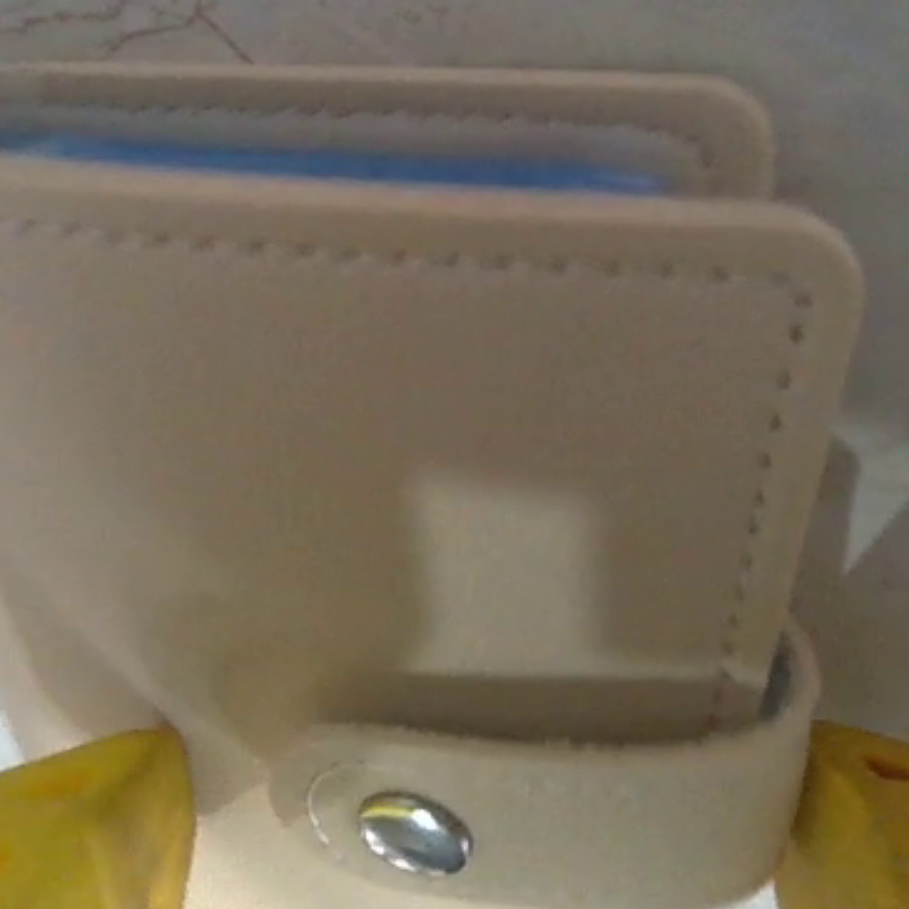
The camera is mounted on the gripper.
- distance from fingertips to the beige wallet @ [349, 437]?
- About 4.4 cm from the beige wallet @ [349, 437].
